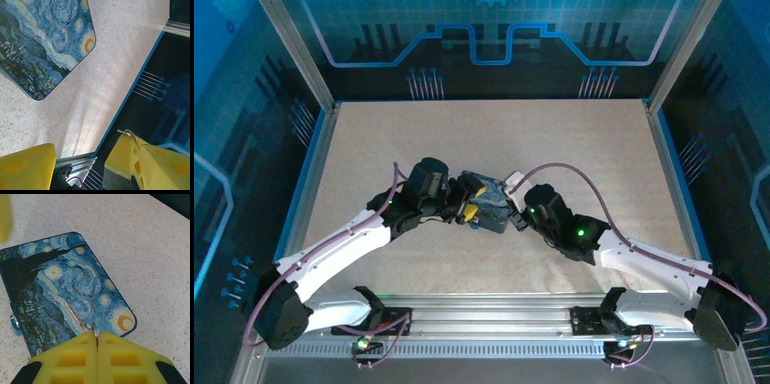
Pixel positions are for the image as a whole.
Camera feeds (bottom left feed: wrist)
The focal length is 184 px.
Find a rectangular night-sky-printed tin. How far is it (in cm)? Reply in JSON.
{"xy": [85, 276], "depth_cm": 25.0}
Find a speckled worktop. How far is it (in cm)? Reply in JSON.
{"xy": [169, 252], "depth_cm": 42.8}
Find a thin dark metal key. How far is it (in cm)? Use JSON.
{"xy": [74, 316], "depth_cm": 21.7}
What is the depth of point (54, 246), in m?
0.268
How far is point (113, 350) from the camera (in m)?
0.072
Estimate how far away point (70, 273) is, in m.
0.248
